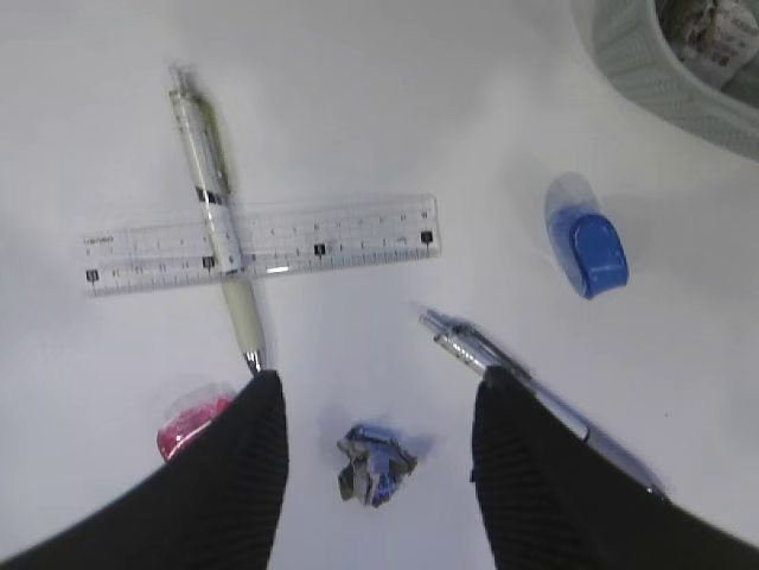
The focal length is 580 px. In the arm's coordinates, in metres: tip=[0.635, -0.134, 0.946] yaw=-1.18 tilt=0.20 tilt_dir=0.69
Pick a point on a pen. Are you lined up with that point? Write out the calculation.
Pen: pixel (459, 337)
Where the gripper would land: (390, 241)
Offset right in the image: about 0.033 m
Offset up in the image: about -0.044 m
Image right, in the arm's axes = (cos(yaw), sin(yaw)) = (cos(-1.18), sin(-1.18)) = (0.381, -0.925)
Image up, in the arm's axes = (-sin(yaw), cos(yaw)) = (0.925, 0.381)
Move = offset right * image right + offset up * image up = 0.033 * (0.381, -0.925) + (-0.044) * (0.925, 0.381) = (-0.028, -0.047) m
Target = tip + move = (0.635, -0.134) + (-0.028, -0.047) = (0.607, -0.181) m
Length of the move = sqrt((-0.028)^2 + (-0.047)^2) = 0.055 m
Lined up (within 0.02 m)? 0.055 >= 0.02, so no
